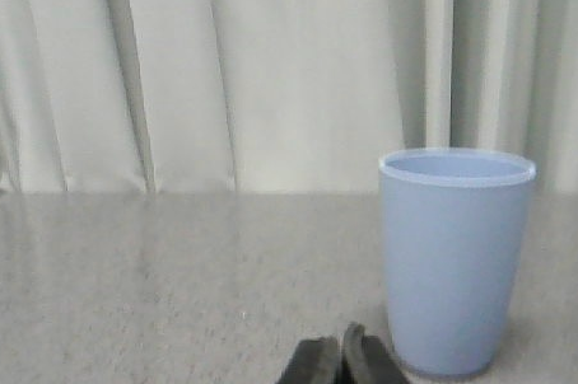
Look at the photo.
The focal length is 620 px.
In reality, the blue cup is 67 millimeters wide.
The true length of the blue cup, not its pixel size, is 127 millimeters.
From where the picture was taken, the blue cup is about 297 millimeters away.
